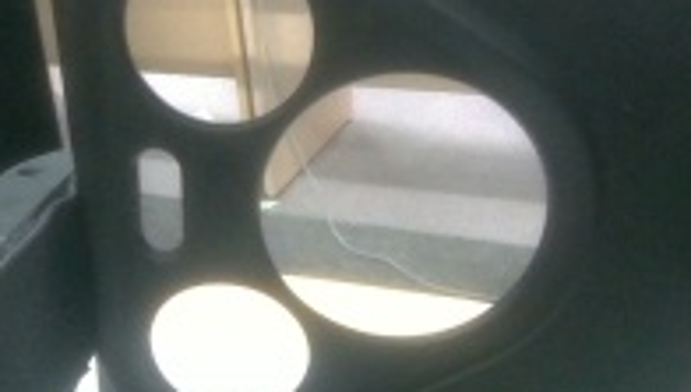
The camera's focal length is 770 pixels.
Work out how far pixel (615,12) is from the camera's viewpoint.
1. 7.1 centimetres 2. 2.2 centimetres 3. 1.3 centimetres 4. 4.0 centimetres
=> 1
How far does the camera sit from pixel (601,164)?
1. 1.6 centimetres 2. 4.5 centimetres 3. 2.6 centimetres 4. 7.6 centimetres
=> 4
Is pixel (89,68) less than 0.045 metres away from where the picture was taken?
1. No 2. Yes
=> 1
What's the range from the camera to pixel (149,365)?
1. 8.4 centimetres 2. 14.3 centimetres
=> 1
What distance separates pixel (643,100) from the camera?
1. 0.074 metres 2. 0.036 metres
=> 1
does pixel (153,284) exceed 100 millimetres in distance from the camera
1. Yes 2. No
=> 2
